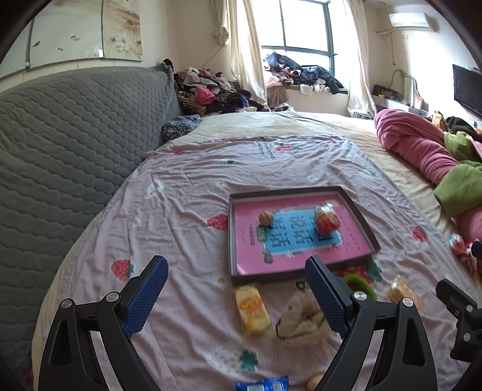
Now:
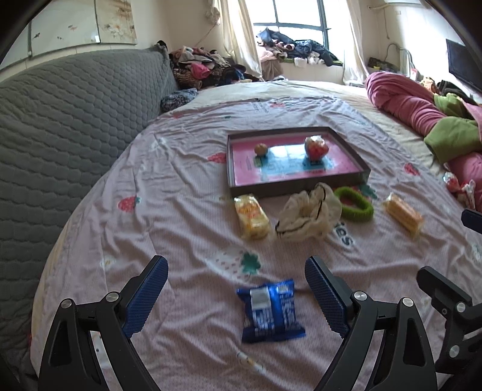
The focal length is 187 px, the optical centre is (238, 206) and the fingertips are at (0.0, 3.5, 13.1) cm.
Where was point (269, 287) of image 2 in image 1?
[264, 385]
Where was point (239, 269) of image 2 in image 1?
[238, 364]
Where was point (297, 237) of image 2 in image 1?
[297, 343]
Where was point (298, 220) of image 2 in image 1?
[300, 326]
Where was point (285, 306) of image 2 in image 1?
out of view
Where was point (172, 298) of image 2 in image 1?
[173, 384]
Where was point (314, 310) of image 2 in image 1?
out of view
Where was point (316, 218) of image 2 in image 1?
[318, 327]
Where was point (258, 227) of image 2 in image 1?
[259, 330]
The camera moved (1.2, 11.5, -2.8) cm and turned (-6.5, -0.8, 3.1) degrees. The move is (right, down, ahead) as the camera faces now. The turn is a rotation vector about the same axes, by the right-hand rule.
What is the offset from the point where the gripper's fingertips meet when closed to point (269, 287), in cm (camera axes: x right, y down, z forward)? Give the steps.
Match in image 1: (264, 385)
Lens distortion: too large to triangulate
Estimated depth ≈ 20.3 cm
Right of the camera ≈ 3.7 cm
Down from the camera ≈ 9.6 cm
From the fingertips = (right, down, depth) - fingertips = (3.7, 9.6, 20.3) - (0.0, 3.5, 13.1) = (3.7, 6.1, 7.2) cm
Would the fingertips close on that exact spot? no
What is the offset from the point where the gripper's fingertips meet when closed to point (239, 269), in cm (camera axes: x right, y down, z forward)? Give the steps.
Match in image 1: (238, 364)
Lens distortion: too large to triangulate
Estimated depth ≈ 24.4 cm
Right of the camera ≈ 0.2 cm
Down from the camera ≈ 8.5 cm
From the fingertips = (right, down, depth) - fingertips = (0.2, 8.5, 24.4) - (0.0, 3.5, 13.1) = (0.2, 5.0, 11.3) cm
Would the fingertips close on that exact spot? no
